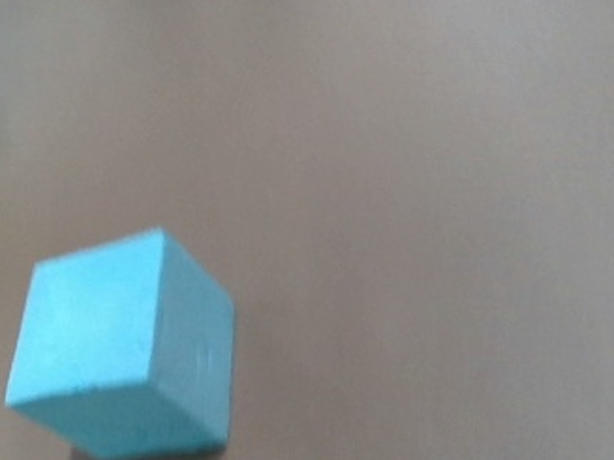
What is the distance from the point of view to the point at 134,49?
459 mm

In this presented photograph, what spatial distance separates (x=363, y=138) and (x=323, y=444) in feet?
0.472

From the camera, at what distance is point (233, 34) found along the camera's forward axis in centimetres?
42.6

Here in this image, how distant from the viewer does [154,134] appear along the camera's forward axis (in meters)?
0.401

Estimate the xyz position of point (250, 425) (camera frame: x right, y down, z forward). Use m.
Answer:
(-0.022, 0.074, 0.273)

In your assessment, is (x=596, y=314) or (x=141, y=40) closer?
(x=596, y=314)

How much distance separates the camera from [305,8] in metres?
0.414

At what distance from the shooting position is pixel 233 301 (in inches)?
12.22

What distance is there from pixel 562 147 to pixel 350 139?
92 millimetres

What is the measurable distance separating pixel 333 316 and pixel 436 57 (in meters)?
0.139

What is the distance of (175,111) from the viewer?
40.5 cm

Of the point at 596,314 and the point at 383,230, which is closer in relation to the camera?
the point at 596,314

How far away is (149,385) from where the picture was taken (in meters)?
0.232

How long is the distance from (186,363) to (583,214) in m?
0.153

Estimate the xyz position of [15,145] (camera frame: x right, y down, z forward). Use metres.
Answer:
(-0.187, -0.054, 0.452)

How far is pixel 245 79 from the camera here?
1.306 feet

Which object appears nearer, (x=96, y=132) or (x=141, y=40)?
(x=96, y=132)

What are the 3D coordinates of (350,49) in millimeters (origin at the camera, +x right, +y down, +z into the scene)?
(21, -92, 378)

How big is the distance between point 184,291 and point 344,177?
3.91 inches

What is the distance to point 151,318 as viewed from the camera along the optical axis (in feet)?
0.791

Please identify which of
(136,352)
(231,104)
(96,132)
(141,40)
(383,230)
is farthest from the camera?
(141,40)

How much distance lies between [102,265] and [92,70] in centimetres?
24.1

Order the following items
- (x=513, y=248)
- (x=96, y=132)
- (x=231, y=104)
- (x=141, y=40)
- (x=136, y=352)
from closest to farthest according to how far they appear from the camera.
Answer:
(x=136, y=352) → (x=513, y=248) → (x=231, y=104) → (x=96, y=132) → (x=141, y=40)
